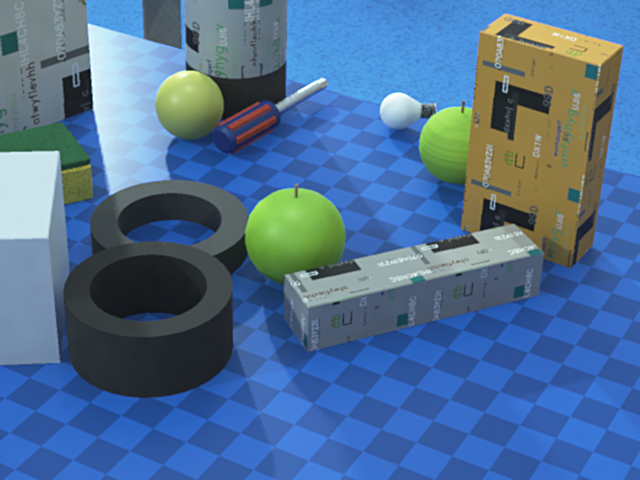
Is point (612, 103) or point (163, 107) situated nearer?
point (612, 103)

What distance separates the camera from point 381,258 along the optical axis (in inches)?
38.08

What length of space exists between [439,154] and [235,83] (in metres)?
0.20

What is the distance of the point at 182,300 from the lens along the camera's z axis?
3.147ft

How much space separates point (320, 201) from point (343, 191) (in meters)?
0.14

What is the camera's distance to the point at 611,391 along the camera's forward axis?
0.91 m

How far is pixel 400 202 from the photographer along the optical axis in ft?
3.62

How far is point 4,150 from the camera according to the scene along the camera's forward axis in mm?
1081

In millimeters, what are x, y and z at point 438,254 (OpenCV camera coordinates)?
(82, 10, 973)

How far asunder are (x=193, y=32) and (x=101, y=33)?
20.0cm

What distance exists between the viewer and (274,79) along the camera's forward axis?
120.7cm

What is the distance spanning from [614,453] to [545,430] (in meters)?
0.04

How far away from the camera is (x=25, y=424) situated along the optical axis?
869mm

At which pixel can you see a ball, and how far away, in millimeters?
(189, 105), 1142 millimeters

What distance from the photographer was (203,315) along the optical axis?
34.95 inches

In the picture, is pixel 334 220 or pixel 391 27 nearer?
pixel 334 220

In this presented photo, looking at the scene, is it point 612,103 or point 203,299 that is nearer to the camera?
point 203,299

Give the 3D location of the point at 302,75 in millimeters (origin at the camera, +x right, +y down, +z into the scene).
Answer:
(-38, -359, 3071)
